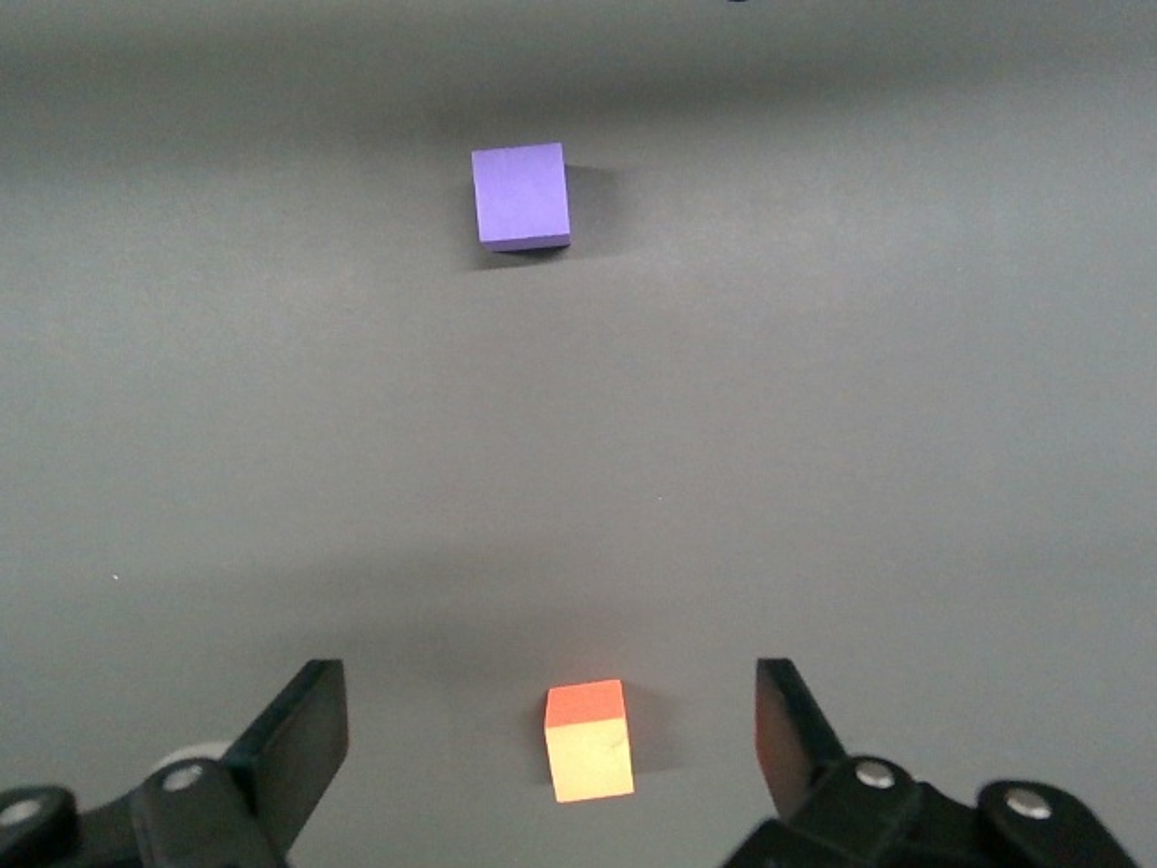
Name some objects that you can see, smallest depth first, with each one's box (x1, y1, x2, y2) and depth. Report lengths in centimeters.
1. purple cube: [472, 143, 569, 251], 46.9 cm
2. orange cube: [544, 680, 635, 803], 52.6 cm

